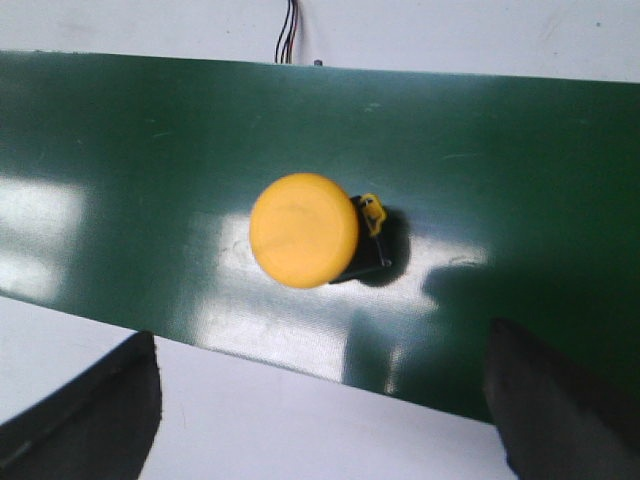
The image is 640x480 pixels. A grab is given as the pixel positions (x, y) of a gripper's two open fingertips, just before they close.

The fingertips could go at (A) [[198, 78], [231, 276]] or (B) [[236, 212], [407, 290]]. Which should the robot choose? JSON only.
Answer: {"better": "B", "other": "misses"}

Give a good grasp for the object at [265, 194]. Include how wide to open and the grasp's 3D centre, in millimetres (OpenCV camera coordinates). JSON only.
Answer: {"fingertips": [[298, 313], [345, 160]], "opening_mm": 61, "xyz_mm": [2, 3, 186]}

